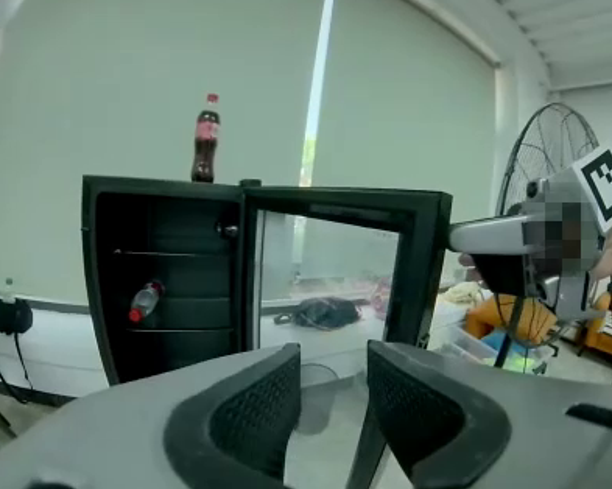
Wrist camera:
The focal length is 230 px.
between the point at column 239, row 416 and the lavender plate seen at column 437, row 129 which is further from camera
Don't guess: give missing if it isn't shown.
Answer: missing
